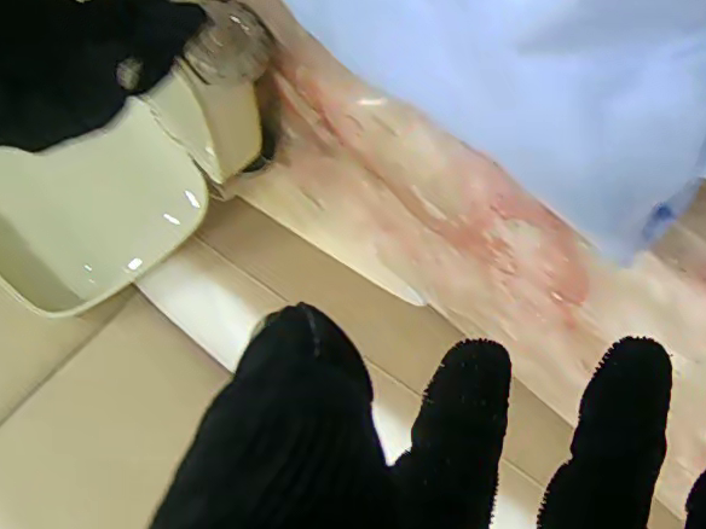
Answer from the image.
How far into the scene is the surface at (394, 210), counting from the camera?
(a) 0.250 metres
(b) 0.925 metres
(c) 0.481 metres
(d) 0.130 metres
(c)
Which has more distance from the camera: the surface at (216, 499) or the surface at (380, 146)?
(a) the surface at (216, 499)
(b) the surface at (380, 146)
(b)
If I'm looking through this camera, how far away is the surface at (618, 465)?
(a) 0.170 metres
(b) 0.117 metres
(b)
Say the depth of the surface at (55, 199).
(a) 1.220 metres
(b) 0.681 metres
(b)
Guess how far the surface at (158, 317) is from the lens.
(a) 1.100 metres
(b) 0.641 metres
(c) 1.886 metres
(b)
Please tell me the depth of the surface at (392, 211) as seen from the camera.
(a) 0.287 metres
(b) 0.818 metres
(c) 1.381 metres
(d) 0.485 metres
(d)
What distance is there between the surface at (392, 211) and the surface at (618, 465)?
(a) 3.360 metres
(b) 1.620 metres
(c) 0.376 metres
(d) 0.781 metres
(c)
